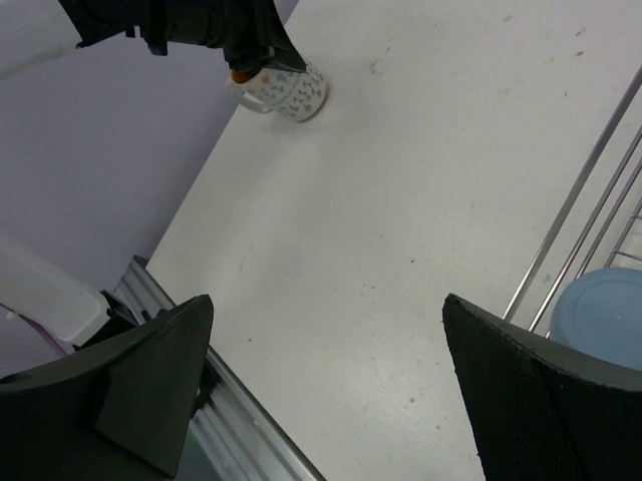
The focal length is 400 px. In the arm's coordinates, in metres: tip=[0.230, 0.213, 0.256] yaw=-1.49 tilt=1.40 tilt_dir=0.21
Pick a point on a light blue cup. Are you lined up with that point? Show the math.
Light blue cup: pixel (602, 312)
Going straight down, the gripper lands at: (504, 378)
Gap right in the image ≈ 0.083 m
Gap up in the image ≈ 0.006 m
Image right, in the arm's axes = (cos(yaw), sin(yaw)) = (cos(-1.49), sin(-1.49)) = (0.081, -0.997)
Image up, in the arm's axes = (-sin(yaw), cos(yaw)) = (0.997, 0.081)
Move = gap right × image right + gap up × image up = 0.083 × (0.081, -0.997) + 0.006 × (0.997, 0.081) = (0.013, -0.082) m
Goal = tip + move = (0.230, 0.213) + (0.013, -0.082) = (0.243, 0.131) m
Length of the move = √(0.013² + (-0.082)²) = 0.083 m
Lined up (within 0.02 m)? 0.083 ≥ 0.02, so no
